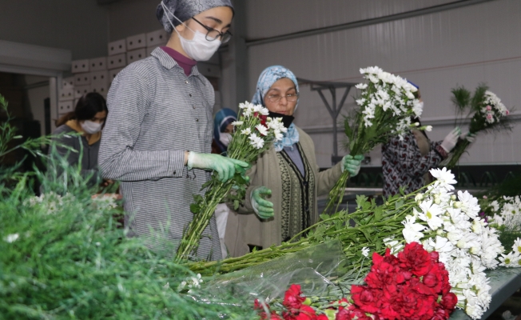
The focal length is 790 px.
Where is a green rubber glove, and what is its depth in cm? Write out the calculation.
Location: (216, 164)
Endpoints: (188, 158), (244, 170)
Apparent span = √((244 − 188)² + (170 − 158)²) = 57 px
Physical span ≈ 17.5 cm
Depth = focal length × physical span / apparent span = 790 × 17.5 / 57 = 242.5 cm
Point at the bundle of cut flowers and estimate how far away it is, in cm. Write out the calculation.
Location: (242, 150)
Endpoints: (178, 260), (268, 111)
Apparent span = √((268 − 178)² + (260 − 111)²) = 174 px
Physical span ≈ 55.2 cm
Depth = focal length × physical span / apparent span = 790 × 55.2 / 174 = 250.6 cm
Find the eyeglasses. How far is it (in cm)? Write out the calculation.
Location: (215, 34)
Endpoints: (192, 18), (228, 40)
Apparent span = √((228 − 192)² + (40 − 18)²) = 42 px
Physical span ≈ 14.3 cm
Depth = focal length × physical span / apparent span = 790 × 14.3 / 42 = 269.0 cm
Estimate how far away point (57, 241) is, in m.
1.48
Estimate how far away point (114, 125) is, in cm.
235.8
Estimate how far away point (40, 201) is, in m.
1.52
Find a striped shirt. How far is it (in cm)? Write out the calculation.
Location: (159, 149)
Endpoints: (153, 51), (169, 254)
Apparent span = √((169 − 153)² + (254 − 51)²) = 204 px
Physical span ≈ 63.3 cm
Depth = focal length × physical span / apparent span = 790 × 63.3 / 204 = 245.1 cm
